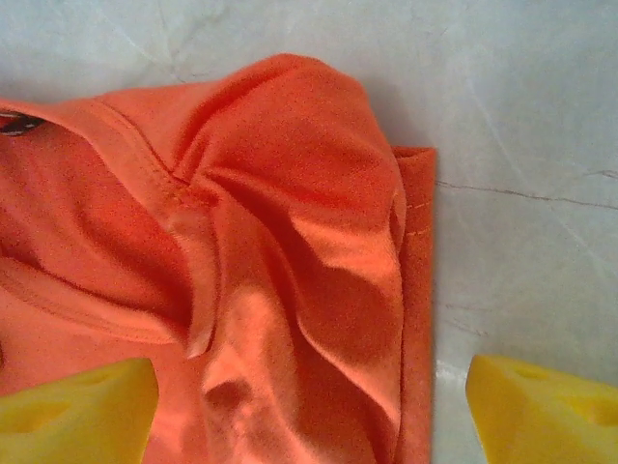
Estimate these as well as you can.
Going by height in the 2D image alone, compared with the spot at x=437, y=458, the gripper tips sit higher.
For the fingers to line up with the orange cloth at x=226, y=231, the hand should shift 2.1 cm left.
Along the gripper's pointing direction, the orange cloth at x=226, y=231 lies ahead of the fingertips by 1.7 cm.
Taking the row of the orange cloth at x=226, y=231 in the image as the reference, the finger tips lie below it.
